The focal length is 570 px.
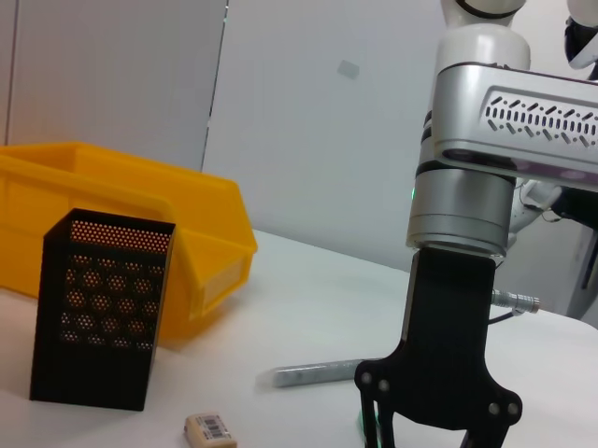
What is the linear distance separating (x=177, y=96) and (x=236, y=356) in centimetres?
42.9

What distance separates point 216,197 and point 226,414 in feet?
0.78

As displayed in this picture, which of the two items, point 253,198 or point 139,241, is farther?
point 253,198

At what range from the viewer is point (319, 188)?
2.859ft

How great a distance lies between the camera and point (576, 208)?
72.96 inches

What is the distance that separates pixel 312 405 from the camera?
1.394 feet

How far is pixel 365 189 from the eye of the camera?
85.7 cm

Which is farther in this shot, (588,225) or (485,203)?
(588,225)

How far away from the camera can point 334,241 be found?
0.88 m

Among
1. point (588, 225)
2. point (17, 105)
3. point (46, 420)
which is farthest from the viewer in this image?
point (588, 225)

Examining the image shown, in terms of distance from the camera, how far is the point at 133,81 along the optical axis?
67.0cm

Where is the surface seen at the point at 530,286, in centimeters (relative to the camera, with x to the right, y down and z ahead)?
(95.4, 24.1, 230.7)

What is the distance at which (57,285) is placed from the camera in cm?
34.4

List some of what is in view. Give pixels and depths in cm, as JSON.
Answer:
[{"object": "pen holder", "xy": [98, 313], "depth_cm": 35.3}]

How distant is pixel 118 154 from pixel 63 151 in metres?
0.05

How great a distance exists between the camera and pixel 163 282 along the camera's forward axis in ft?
1.18

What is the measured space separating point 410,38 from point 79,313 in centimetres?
62.1

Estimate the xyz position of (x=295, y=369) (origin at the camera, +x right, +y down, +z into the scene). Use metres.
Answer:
(0.002, 0.112, 0.447)
